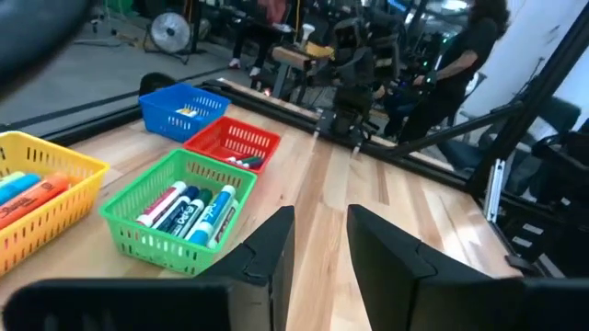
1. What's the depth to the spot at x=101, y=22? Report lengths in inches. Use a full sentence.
By my estimate, the spot at x=101, y=22 is 165.7 inches from the camera.
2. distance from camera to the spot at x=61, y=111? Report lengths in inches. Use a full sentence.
By my estimate, the spot at x=61, y=111 is 83.1 inches from the camera.
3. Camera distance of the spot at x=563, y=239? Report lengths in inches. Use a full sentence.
The spot at x=563, y=239 sits 28.8 inches from the camera.
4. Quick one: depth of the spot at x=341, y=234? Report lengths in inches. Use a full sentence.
Along the camera's viewing axis, the spot at x=341, y=234 is 17.2 inches out.
